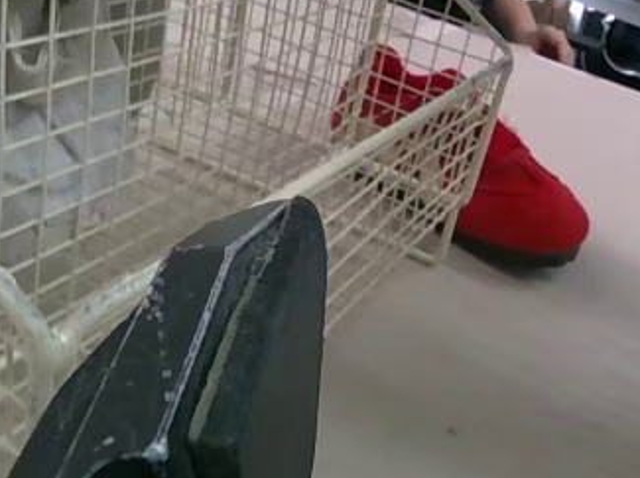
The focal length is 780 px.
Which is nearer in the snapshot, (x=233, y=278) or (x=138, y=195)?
(x=233, y=278)

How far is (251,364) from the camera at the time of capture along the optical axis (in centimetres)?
6.7

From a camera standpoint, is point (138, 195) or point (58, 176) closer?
point (58, 176)

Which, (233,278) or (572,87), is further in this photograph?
(572,87)

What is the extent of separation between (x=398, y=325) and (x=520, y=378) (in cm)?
5.5

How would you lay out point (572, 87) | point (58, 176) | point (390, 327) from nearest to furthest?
point (58, 176)
point (390, 327)
point (572, 87)

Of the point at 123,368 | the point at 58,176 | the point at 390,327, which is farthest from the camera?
the point at 390,327

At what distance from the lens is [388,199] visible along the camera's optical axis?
14.54 inches

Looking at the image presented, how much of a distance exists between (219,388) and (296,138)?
395 mm

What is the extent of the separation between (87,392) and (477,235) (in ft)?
1.094

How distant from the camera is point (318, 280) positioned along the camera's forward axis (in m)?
0.095

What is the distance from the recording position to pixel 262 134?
45.1 centimetres

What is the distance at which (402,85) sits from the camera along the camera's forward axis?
416 millimetres

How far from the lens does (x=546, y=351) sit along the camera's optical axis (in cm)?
33.2

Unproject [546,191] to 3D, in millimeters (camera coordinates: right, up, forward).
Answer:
(115, 24, 384)

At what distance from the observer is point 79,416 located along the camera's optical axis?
0.216ft

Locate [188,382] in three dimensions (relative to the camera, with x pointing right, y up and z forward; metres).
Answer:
(-0.010, -0.011, 0.064)

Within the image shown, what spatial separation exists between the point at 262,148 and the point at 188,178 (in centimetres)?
5.5

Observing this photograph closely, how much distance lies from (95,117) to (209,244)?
155mm

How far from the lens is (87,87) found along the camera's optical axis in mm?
215

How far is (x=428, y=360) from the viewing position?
31.3 centimetres

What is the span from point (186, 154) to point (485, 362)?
0.195 metres

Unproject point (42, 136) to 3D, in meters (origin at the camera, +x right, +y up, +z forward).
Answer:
(-0.072, 0.027, 0.212)
